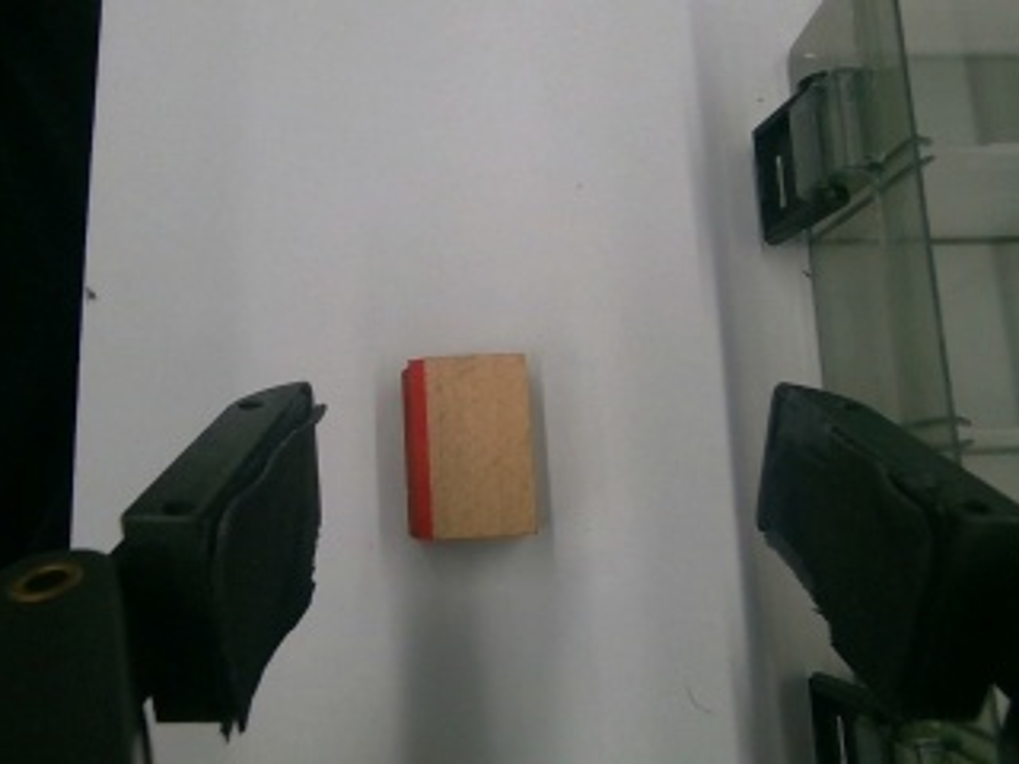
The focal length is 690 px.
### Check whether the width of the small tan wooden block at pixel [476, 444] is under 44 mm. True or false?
True

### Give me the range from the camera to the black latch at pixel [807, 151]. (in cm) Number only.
13.6

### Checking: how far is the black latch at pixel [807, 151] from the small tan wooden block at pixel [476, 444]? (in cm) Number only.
8.7

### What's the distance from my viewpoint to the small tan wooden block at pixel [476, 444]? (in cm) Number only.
13.5

